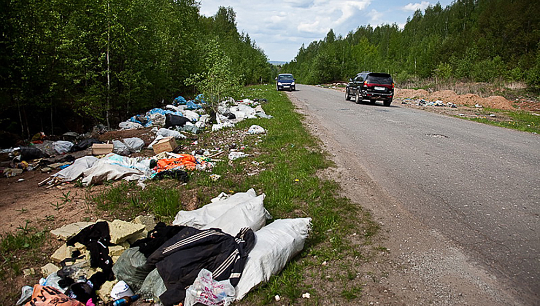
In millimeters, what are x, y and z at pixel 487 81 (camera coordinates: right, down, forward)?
(21675, -7135, 34344)

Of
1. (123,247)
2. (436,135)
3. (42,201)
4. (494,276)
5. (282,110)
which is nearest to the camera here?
(494,276)

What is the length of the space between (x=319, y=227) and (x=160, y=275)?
6.70 ft

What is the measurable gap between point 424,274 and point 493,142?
760 cm

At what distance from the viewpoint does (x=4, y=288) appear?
3531mm

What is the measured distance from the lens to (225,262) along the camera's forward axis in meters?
3.19

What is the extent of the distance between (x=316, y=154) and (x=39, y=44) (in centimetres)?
945

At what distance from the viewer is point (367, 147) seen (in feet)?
28.3

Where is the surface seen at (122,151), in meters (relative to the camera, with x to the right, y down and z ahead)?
(-3.69, -0.03, 8.63)

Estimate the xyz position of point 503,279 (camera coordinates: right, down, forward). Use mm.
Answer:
(2176, 1180, 3209)

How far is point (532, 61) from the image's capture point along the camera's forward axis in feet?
121

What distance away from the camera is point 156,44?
15.9 m

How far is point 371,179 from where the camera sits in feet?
20.4

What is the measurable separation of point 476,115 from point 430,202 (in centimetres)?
1490

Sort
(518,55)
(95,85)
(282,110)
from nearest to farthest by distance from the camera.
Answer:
(95,85), (282,110), (518,55)

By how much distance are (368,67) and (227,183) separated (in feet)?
216

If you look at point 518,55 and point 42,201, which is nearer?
point 42,201

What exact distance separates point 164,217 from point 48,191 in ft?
8.68

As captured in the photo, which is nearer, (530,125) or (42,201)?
(42,201)

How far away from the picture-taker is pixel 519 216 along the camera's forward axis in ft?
14.9

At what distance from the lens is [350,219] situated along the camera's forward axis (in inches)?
182

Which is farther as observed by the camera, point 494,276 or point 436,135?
point 436,135

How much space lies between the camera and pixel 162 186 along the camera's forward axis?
243 inches
